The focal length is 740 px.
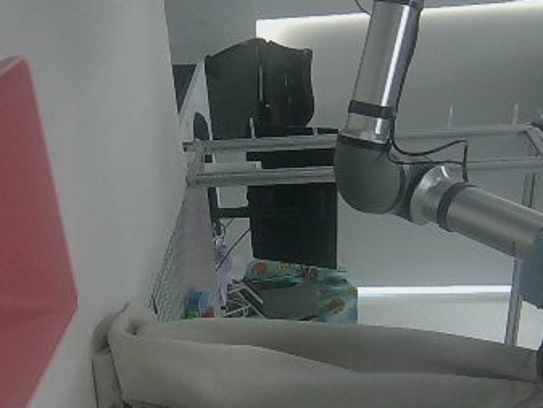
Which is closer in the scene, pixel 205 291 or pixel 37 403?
pixel 37 403

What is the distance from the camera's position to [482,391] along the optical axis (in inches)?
42.11

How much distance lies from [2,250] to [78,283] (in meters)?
0.338

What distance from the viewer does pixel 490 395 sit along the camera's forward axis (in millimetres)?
1069

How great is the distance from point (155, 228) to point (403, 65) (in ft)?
1.846

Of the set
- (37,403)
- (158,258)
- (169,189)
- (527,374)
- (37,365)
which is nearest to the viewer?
(37,365)

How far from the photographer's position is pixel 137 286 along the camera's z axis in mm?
1317

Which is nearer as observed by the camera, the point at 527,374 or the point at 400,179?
the point at 527,374

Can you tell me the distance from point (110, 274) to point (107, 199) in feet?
0.390

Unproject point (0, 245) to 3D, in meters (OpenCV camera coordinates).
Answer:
(-0.246, 0.038, 0.659)

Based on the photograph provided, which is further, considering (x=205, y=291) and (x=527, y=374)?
(x=205, y=291)

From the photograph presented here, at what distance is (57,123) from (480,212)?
28.33 inches

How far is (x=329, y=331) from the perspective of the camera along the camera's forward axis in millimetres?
1120

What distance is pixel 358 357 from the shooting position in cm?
110.3

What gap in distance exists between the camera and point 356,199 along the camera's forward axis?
1365mm

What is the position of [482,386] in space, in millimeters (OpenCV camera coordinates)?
(302, 262, 1075)

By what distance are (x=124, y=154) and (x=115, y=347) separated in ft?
1.256

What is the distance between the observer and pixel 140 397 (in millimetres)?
1022

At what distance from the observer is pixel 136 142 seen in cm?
135.7

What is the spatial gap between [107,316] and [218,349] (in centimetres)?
19.8

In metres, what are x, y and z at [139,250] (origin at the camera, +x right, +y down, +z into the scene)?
(-0.242, 0.085, 1.344)

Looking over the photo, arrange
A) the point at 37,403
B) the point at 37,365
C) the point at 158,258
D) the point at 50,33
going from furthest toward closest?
1. the point at 158,258
2. the point at 50,33
3. the point at 37,403
4. the point at 37,365

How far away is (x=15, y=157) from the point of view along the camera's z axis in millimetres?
624
